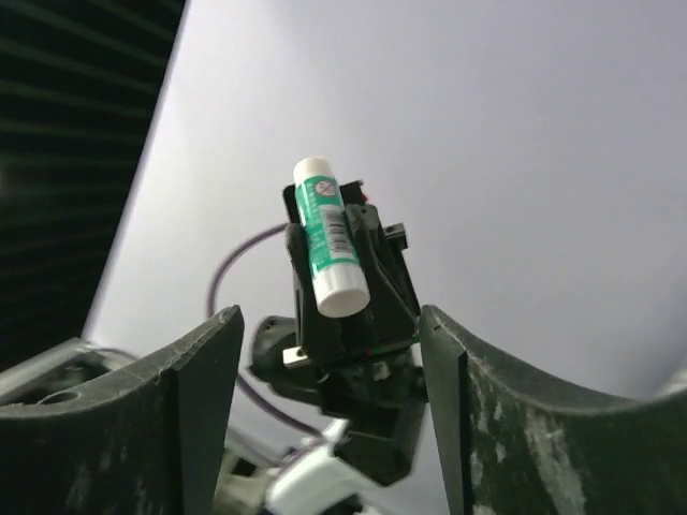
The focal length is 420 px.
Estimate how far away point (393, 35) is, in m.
0.616
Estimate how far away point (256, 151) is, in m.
0.692
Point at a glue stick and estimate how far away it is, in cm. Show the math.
Pixel: (339, 284)
Edges: (307, 241), (349, 233)
Apparent size = √((349 - 307)² + (241 - 233)²) = 43 px
Real size ≈ 1.7 cm
Distance from the camera = focal length × real size / apparent size = 420 × 1.7 / 43 = 16.6 cm
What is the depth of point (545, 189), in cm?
62.5
